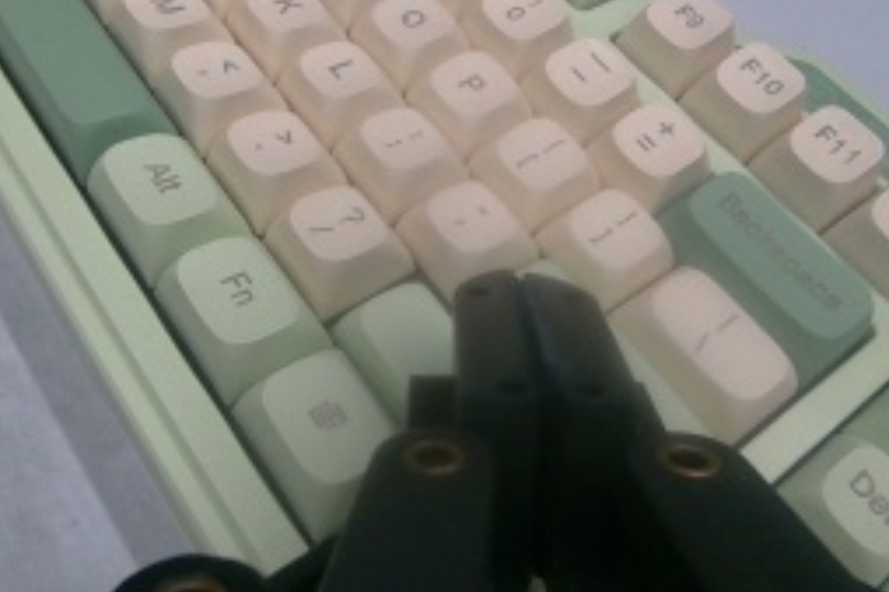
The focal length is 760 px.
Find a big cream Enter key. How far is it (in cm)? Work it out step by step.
Location: (701, 341)
Endpoints: (654, 287), (768, 415)
Apparent span = √((768 - 654)² + (415 - 287)²) = 171 px
Real span ≈ 2.6 cm
Distance = focal length × real span / apparent span = 760 × 2.6 / 171 = 11.6 cm
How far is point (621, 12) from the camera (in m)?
0.160
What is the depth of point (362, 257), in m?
0.114
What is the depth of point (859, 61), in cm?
22.0
